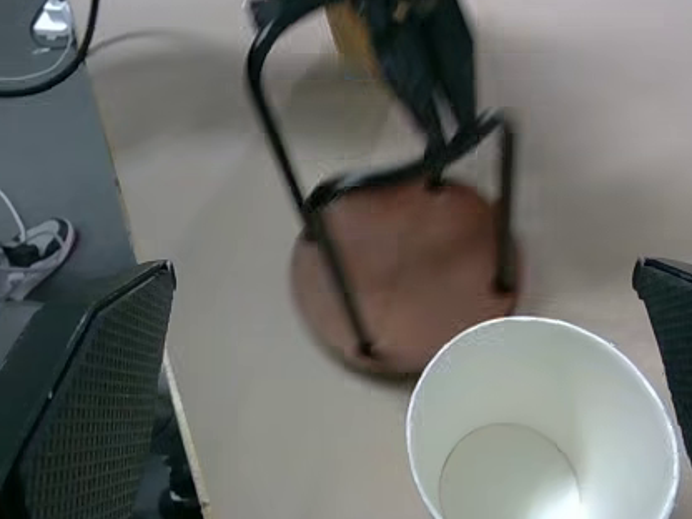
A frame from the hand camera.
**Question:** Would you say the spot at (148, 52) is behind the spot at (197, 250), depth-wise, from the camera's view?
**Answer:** yes

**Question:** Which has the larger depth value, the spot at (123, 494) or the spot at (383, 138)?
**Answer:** Probably the spot at (383, 138).

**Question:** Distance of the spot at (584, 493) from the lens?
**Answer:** Looks like 25.0 centimeters.

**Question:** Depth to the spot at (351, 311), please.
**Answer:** Roughly 28.5 centimeters.

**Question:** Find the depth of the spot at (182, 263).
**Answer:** About 32.2 centimeters from the camera.

